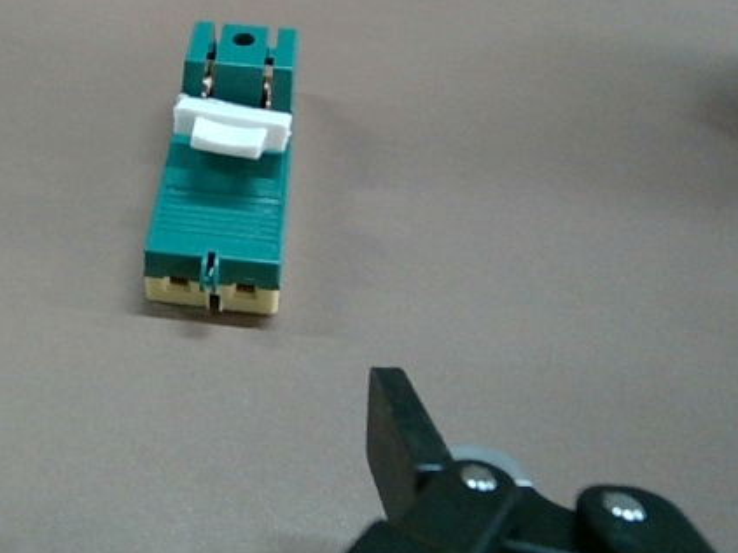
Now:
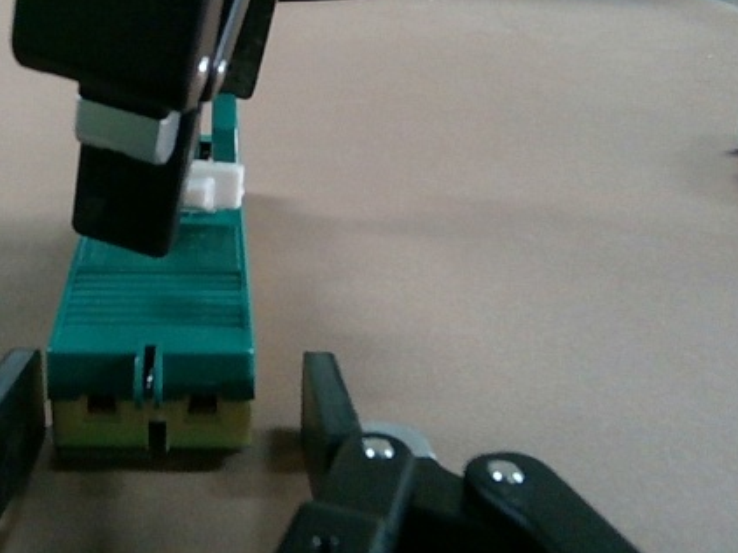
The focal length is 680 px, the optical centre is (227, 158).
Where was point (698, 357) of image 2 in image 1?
[630, 281]
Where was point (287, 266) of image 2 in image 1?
[326, 169]
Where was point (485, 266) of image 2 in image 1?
[487, 183]
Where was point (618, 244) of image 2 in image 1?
[611, 171]
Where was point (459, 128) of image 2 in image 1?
[511, 31]
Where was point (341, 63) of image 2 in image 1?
out of view
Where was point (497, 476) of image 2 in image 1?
on the gripper
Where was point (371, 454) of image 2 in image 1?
on the gripper
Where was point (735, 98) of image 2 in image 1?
out of view
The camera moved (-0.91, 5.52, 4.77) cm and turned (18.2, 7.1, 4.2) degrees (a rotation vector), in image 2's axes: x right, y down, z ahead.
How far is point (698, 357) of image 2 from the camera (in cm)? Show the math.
Match in image 1: (630, 281)
Lens distortion: small
Without the rotation = (630, 281) rotated by (-18.2, -7.1, -4.2) degrees = (574, 479)
Shift in x = 574 - 698 = -124 px
Pixels from centre = 574 - 227 = 347 px
Depth = (focal length * move right - pixels from centre * move ahead) / shift = (680 * (-0.91) - 347 * 4.77) / (-124) = (-618.8 - 1655.19) / (-124) = -2273.99 / (-124) = 18.3 cm
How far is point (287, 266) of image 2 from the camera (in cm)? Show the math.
Match in image 1: (326, 169)
Lens distortion: small
Without the rotation = (326, 169) rotated by (-18.2, -7.1, -4.2) degrees = (252, 388)
Shift in y = 388 - 266 = 122 px
Pixels from centre = 388 - 158 = 230 px
Depth = (focal length * move down - pixels from centre * move ahead) / shift = (680 * 5.52 - 230 * 4.77) / 122 = (3753.6 - 1097.1) / 122 = 2656.5 / 122 = 21.8 cm
